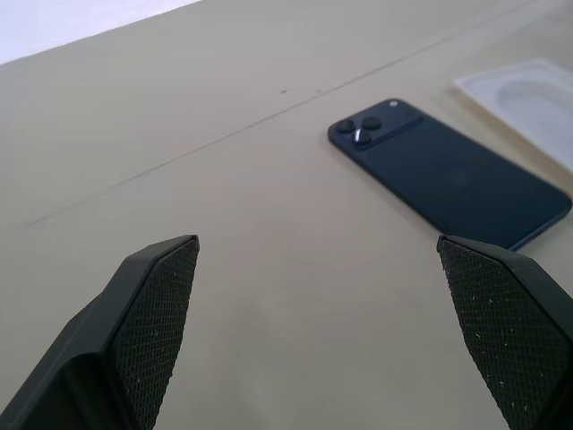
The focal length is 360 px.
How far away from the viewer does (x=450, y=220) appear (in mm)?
205

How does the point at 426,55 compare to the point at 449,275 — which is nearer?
the point at 449,275

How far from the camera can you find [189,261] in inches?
3.74

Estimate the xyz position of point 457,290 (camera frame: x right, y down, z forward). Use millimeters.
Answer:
(45, 20, 93)

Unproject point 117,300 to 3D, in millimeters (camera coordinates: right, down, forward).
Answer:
(-31, 15, 64)

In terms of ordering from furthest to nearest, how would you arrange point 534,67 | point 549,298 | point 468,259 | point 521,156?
1. point 534,67
2. point 521,156
3. point 468,259
4. point 549,298

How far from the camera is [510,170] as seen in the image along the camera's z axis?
0.747ft

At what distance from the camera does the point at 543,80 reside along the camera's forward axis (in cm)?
30.1

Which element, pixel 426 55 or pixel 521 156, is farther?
pixel 426 55

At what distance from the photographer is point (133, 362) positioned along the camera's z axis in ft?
0.204

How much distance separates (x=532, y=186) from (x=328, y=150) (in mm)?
138

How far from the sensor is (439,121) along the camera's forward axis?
0.272 meters

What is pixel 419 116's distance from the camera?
27.8 centimetres

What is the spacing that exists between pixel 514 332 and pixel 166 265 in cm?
7.3

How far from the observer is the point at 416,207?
0.217 meters

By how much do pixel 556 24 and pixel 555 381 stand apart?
0.456m

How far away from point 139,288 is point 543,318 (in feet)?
0.242

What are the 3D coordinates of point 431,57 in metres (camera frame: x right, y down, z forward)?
(0.148, -0.161, 0.357)

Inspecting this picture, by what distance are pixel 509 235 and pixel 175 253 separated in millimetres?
186

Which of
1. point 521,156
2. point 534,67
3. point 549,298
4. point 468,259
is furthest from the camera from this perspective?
point 534,67

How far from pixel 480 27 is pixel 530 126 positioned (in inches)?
7.72

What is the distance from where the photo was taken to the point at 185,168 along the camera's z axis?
0.282 metres

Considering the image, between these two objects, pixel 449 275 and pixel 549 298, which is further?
pixel 449 275
